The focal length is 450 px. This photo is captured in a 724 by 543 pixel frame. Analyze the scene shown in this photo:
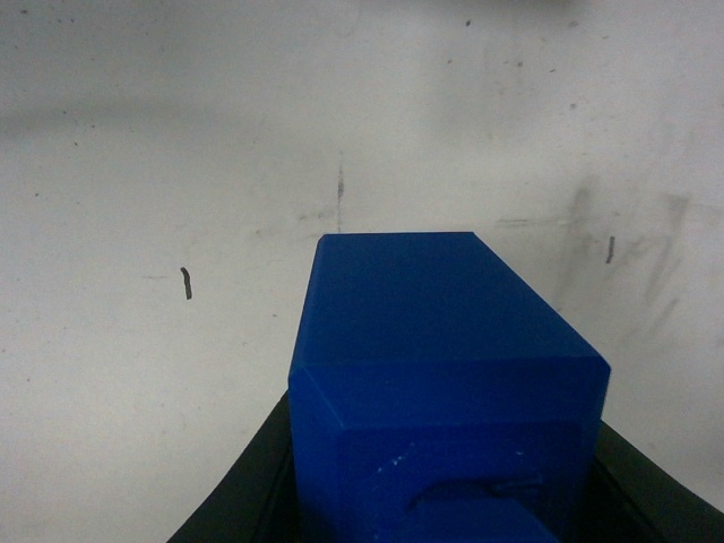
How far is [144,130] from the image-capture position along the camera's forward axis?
18.7 centimetres

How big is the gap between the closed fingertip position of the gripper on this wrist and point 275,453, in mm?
36

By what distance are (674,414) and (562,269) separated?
0.427 feet

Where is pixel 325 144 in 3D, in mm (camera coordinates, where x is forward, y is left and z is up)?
(204, 17, 60)

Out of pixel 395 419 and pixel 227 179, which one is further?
pixel 227 179

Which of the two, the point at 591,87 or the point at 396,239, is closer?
the point at 396,239

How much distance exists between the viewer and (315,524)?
6.9 cm

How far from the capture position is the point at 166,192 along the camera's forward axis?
19.9cm

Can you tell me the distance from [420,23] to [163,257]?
0.509ft

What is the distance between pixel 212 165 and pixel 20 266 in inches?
3.68

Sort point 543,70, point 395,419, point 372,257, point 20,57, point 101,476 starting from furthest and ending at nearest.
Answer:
point 101,476 > point 543,70 > point 20,57 > point 372,257 > point 395,419

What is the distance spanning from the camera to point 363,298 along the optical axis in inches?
3.36

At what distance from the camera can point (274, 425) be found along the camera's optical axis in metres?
0.079

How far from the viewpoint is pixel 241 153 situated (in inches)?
7.87

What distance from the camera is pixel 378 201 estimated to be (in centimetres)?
21.5

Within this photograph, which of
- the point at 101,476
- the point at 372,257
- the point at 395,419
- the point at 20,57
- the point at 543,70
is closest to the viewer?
the point at 395,419

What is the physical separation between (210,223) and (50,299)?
3.13 inches

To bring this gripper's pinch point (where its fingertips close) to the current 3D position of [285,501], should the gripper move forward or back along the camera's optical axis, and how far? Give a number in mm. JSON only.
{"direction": "back", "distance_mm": 30}

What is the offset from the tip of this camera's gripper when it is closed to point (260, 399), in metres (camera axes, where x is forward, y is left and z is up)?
(0.134, 0.061, -0.042)

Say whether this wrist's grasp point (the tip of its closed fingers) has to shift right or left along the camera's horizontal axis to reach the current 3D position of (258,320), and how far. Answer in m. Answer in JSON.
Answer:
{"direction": "left", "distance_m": 0.059}

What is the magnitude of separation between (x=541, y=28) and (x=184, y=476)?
0.935ft

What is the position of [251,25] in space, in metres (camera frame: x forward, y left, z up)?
(0.186, 0.046, 0.105)

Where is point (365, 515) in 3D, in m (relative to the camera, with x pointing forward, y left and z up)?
(0.065, -0.001, -0.035)

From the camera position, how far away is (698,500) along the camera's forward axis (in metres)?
0.063

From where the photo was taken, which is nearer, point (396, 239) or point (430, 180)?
point (396, 239)

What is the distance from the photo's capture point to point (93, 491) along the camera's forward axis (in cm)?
23.3

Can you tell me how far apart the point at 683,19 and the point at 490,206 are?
4.87 inches
